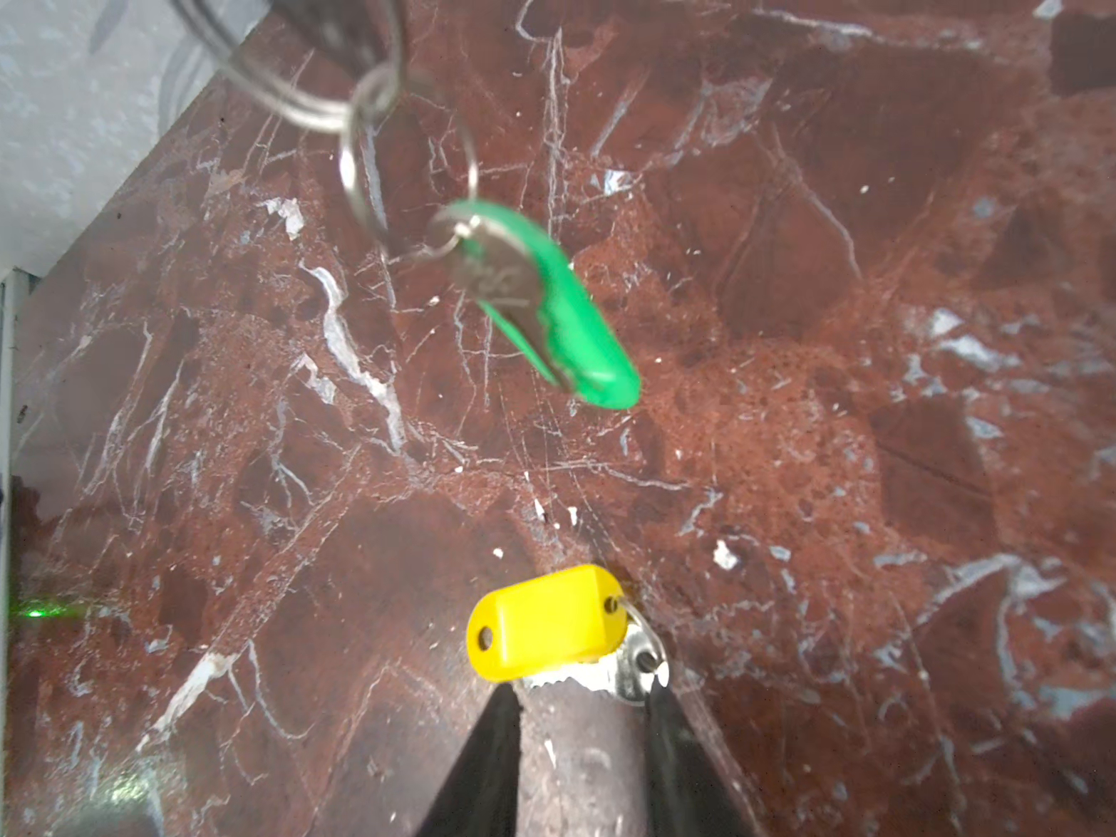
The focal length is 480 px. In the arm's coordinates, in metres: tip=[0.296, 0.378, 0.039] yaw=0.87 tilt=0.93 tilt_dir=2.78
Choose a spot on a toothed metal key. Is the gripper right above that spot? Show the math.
Toothed metal key: pixel (623, 667)
Going straight down, the gripper lands at: (616, 693)
Offset right in the image ~ 0.003 m
Offset up in the image ~ 0.006 m
Image right, in the arm's axes = (cos(yaw), sin(yaw)) = (cos(0.87), sin(0.87)) = (0.645, 0.764)
Image up, in the arm's axes = (-sin(yaw), cos(yaw)) = (-0.764, 0.645)
Move = offset right * image right + offset up * image up = 0.003 * (0.645, 0.764) + 0.006 * (-0.764, 0.645) = (-0.003, 0.006) m
Goal = tip + move = (0.296, 0.378) + (-0.003, 0.006) = (0.293, 0.384) m
Distance to move = sqrt((-0.003)**2 + 0.006**2) = 0.007 m
Lined up (within 0.02 m)? 0.007 < 0.02, so yes
